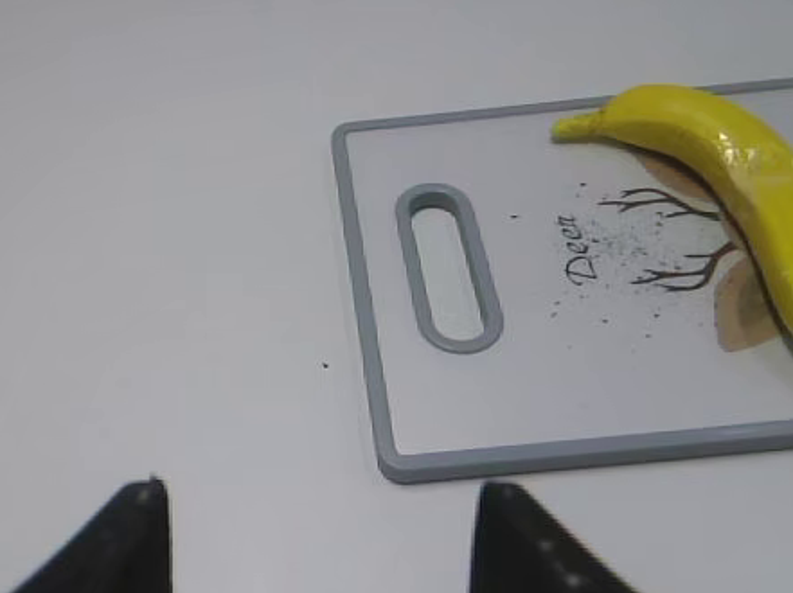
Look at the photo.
Relative to my gripper, is the board at (x=588, y=439) on the left or the right? right
How much more forward travel do the fingers need to be level with the board at (x=588, y=439) in centimetres? Roughly is fine. roughly 23 cm
